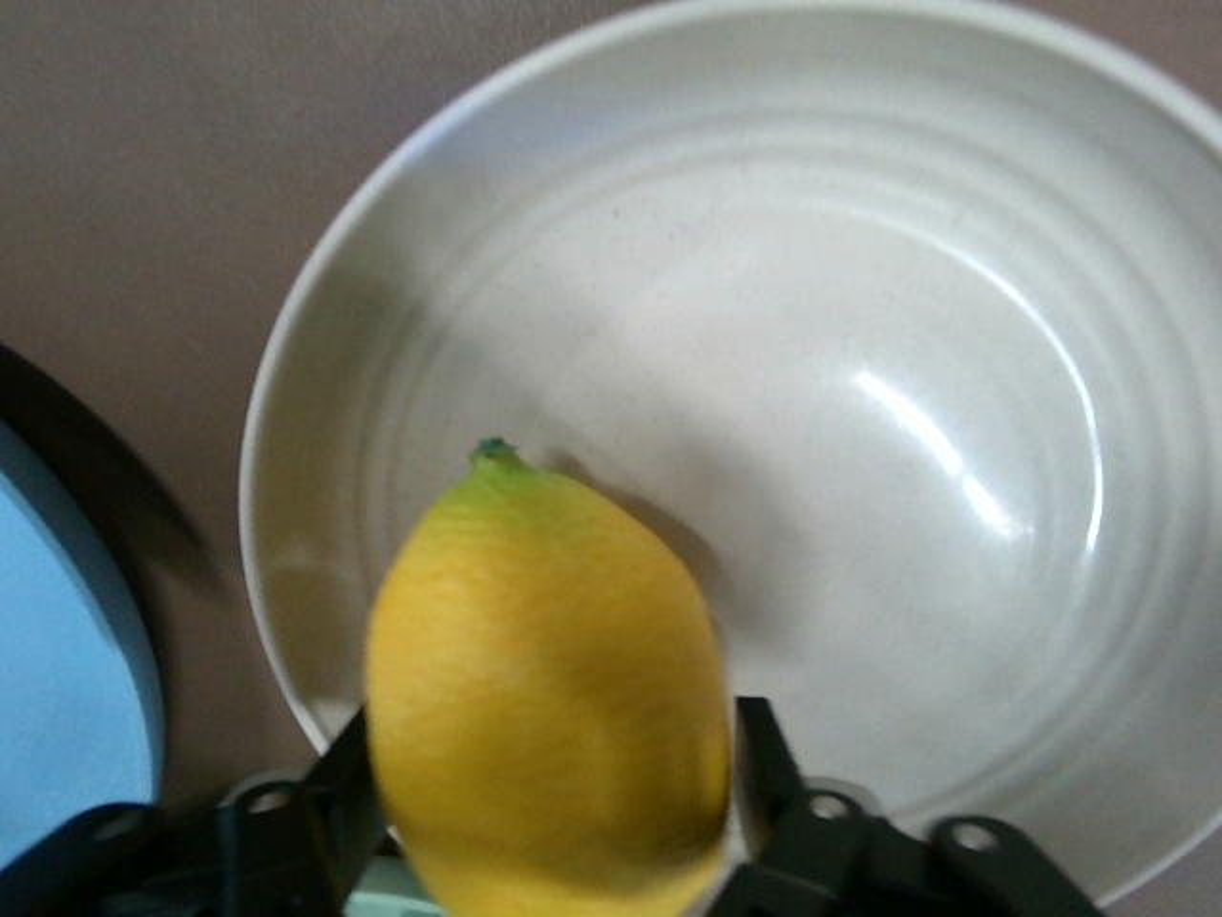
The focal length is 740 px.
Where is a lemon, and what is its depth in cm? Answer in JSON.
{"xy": [548, 730], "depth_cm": 10.8}
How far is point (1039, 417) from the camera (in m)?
0.140
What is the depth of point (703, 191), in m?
0.127
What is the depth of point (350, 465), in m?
0.147
